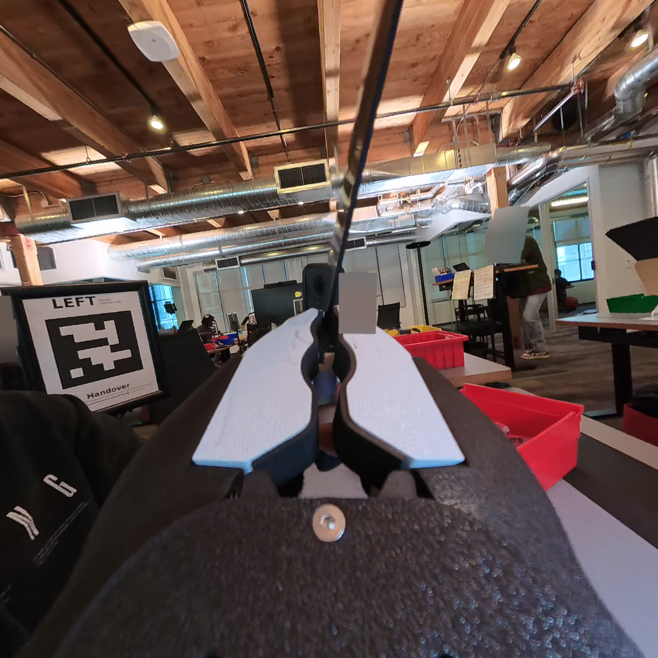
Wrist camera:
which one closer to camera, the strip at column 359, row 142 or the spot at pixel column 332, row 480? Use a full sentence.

The nearer to the camera, of the strip at column 359, row 142 and the spot at pixel column 332, row 480, is the strip at column 359, row 142.

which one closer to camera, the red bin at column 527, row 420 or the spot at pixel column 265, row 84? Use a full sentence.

The nearer to the camera, of the red bin at column 527, row 420 and the spot at pixel column 265, row 84, is the red bin at column 527, row 420.

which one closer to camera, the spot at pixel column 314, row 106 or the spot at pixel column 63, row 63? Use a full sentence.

The nearer to the camera, of the spot at pixel column 314, row 106 and the spot at pixel column 63, row 63, is the spot at pixel column 63, row 63.

